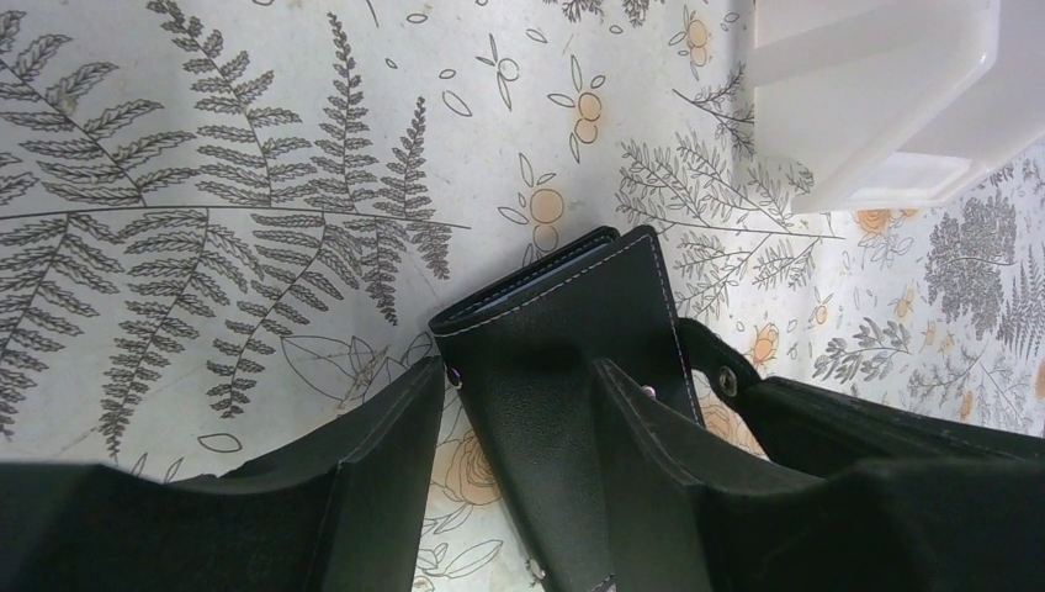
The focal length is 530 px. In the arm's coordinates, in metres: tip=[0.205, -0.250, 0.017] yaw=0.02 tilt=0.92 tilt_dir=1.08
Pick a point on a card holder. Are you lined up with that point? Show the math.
Card holder: at (566, 321)
Spot straight below the gripper: (517, 368)
Offset right in the picture ≈ 0.013 m
Offset up in the picture ≈ 0.013 m
Picture right, in the arm's axes = (cos(yaw), sin(yaw)) = (cos(0.02), sin(0.02)) = (1.000, 0.020)
Picture up, in the arm's axes = (-sin(yaw), cos(yaw)) = (-0.020, 1.000)
Move = offset right * picture right + offset up * picture up = 0.013 * (1.000, 0.020) + 0.013 * (-0.020, 1.000) = (0.013, 0.013) m
Target = tip + move = (0.205, -0.250) + (0.013, 0.013) = (0.218, -0.237) m
Length of the move = sqrt(0.013^2 + 0.013^2) = 0.018 m
Lined up (within 0.02 m)? 0.018 < 0.02, so yes
